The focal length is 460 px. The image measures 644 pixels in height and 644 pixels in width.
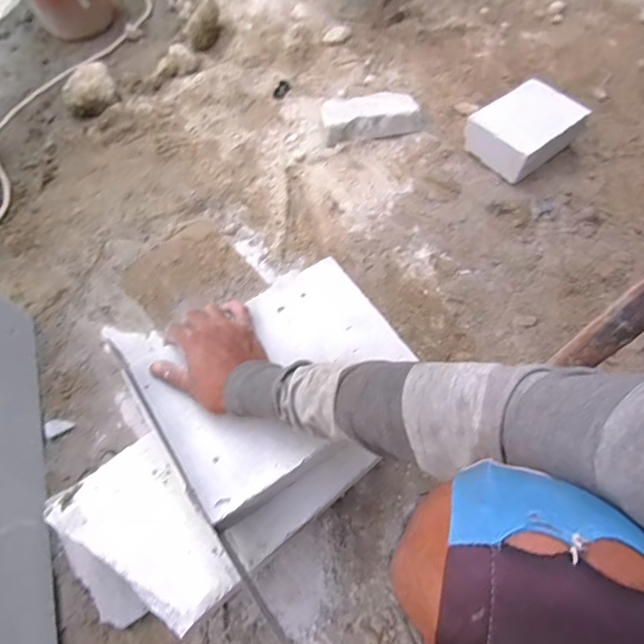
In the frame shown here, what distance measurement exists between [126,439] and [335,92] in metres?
0.883

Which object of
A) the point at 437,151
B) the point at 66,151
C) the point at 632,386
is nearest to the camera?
the point at 632,386

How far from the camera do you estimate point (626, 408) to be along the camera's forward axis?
0.798 ft

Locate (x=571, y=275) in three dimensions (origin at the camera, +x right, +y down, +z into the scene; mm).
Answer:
(438, -82, 812)

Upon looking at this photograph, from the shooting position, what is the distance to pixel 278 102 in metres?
1.086

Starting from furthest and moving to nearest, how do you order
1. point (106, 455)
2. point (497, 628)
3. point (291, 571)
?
point (106, 455) > point (291, 571) > point (497, 628)

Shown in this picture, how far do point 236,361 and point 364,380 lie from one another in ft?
0.529

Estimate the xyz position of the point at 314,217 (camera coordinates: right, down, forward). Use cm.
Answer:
(-1.5, -20.2, 89.6)

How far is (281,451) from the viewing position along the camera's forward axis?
18.80 inches

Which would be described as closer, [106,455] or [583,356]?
[583,356]

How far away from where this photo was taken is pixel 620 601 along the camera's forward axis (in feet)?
0.638

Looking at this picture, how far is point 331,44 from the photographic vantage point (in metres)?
1.185

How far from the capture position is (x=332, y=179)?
939 mm

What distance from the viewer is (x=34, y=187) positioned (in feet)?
3.289

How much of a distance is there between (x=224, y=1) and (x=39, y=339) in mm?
1134

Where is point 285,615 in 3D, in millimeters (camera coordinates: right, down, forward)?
(-47, 376, 594)

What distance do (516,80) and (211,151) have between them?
0.740 meters

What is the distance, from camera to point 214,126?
1.041m

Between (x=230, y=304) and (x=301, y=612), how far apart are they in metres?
0.403

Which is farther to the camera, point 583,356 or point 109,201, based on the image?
point 109,201

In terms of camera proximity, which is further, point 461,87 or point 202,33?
point 202,33

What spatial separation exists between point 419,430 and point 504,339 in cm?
50.3

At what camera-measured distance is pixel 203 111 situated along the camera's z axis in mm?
1068
